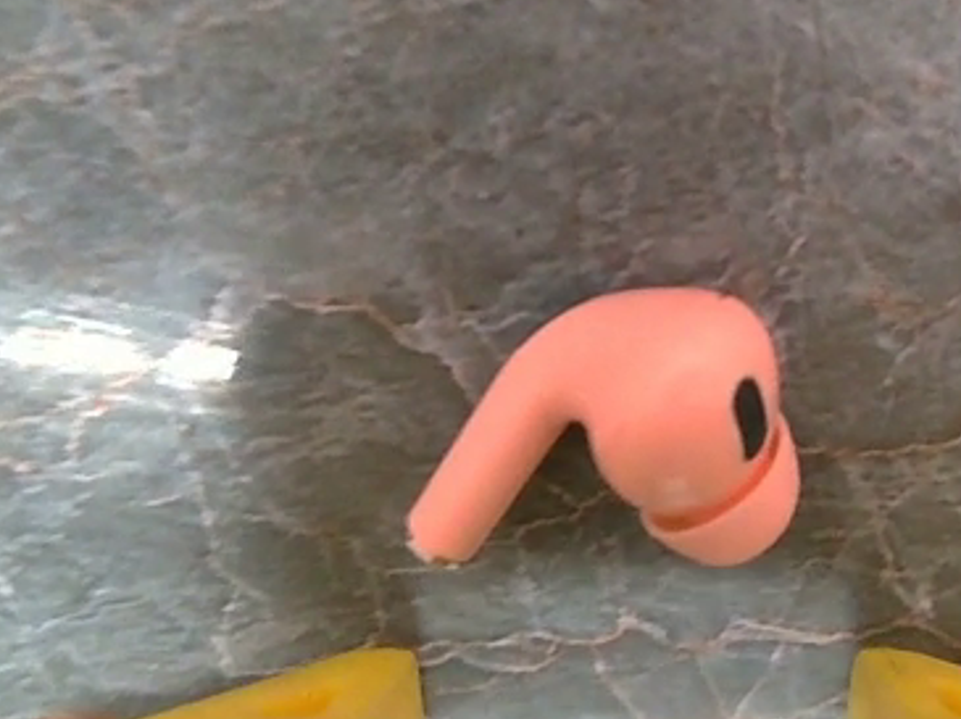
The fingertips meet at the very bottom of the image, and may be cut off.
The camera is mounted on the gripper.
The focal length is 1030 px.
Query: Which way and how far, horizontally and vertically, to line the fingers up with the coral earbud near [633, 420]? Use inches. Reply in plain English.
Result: Approximately 0.0 inches to the left and 1.4 inches up.
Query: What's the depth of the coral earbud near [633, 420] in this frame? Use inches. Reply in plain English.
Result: Somewhere near 2.7 inches.
